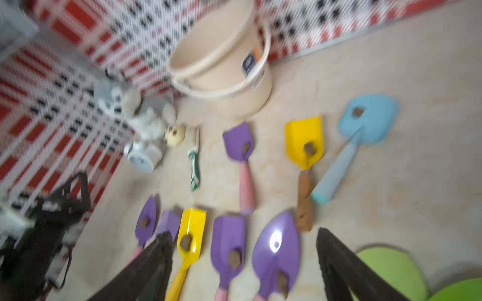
Sweeping upward from the bottom border of the picture, would the purple hand trowel at (230, 225) be reached before the green-and-white handle at (193, 155)?
yes
At a constant speed, which of the purple hand trowel at (230, 225) or the green-and-white handle at (193, 155) would the camera reach sooner if heading straight for it?
the purple hand trowel
